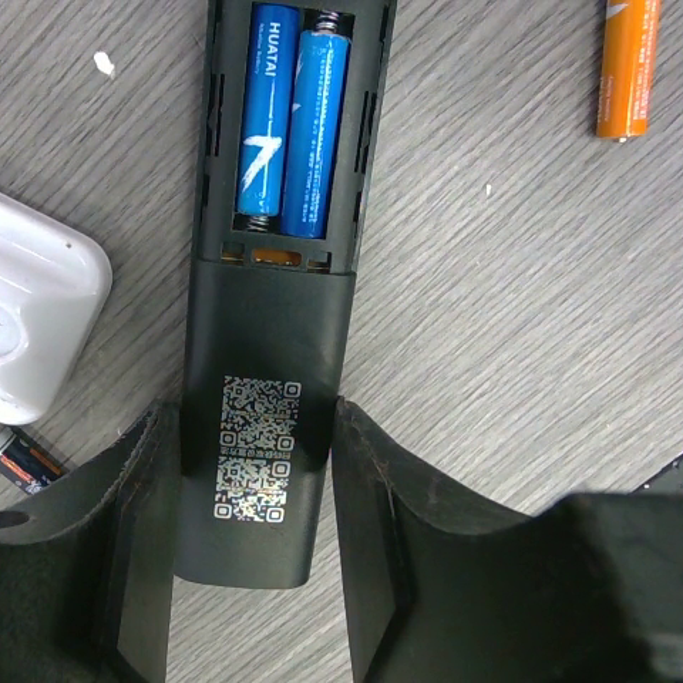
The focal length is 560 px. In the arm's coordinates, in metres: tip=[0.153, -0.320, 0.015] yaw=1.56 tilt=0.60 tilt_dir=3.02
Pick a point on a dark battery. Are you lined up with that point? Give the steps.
Dark battery: at (10, 451)
Going straight down, the gripper lands at: (257, 413)
Error right in the picture: about -0.065 m
Error up in the picture: about -0.008 m
Picture right, in the arm's axes = (cos(yaw), sin(yaw)) = (cos(1.56), sin(1.56)) = (0.011, 1.000)
Picture up, in the arm's axes = (-sin(yaw), cos(yaw)) = (-1.000, 0.011)
Move = error right * picture right + error up * picture up = -0.065 * (0.011, 1.000) + (-0.008) * (-1.000, 0.011) = (0.007, -0.065) m
Target = tip + move = (0.153, -0.320) + (0.007, -0.065) = (0.160, -0.385) m
Distance to move = sqrt(0.007^2 + (-0.065)^2) = 0.065 m
Lined up (within 0.02 m)? 0.065 >= 0.02, so no
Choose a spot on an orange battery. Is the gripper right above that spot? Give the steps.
Orange battery: at (631, 29)
Going straight down, the gripper lands at: (257, 413)
Error right in the picture: about 0.083 m
Error up in the picture: about 0.093 m
Picture right, in the arm's axes = (cos(yaw), sin(yaw)) = (cos(1.56), sin(1.56)) = (0.011, 1.000)
Picture up, in the arm's axes = (-sin(yaw), cos(yaw)) = (-1.000, 0.011)
Move = error right * picture right + error up * picture up = 0.083 * (0.011, 1.000) + 0.093 * (-1.000, 0.011) = (-0.092, 0.084) m
Target = tip + move = (0.153, -0.320) + (-0.092, 0.084) = (0.061, -0.236) m
Distance to move = sqrt((-0.092)^2 + 0.084^2) = 0.125 m
Lined up (within 0.02 m)? 0.125 >= 0.02, so no
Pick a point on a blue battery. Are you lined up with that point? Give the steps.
Blue battery: at (276, 24)
Going straight down, the gripper lands at: (257, 413)
Error right in the picture: about 0.003 m
Error up in the picture: about 0.091 m
Picture right, in the arm's axes = (cos(yaw), sin(yaw)) = (cos(1.56), sin(1.56)) = (0.011, 1.000)
Picture up, in the arm's axes = (-sin(yaw), cos(yaw)) = (-1.000, 0.011)
Move = error right * picture right + error up * picture up = 0.003 * (0.011, 1.000) + 0.091 * (-1.000, 0.011) = (-0.091, 0.004) m
Target = tip + move = (0.153, -0.320) + (-0.091, 0.004) = (0.062, -0.316) m
Distance to move = sqrt((-0.091)^2 + 0.004^2) = 0.091 m
Lined up (within 0.02 m)? 0.091 >= 0.02, so no
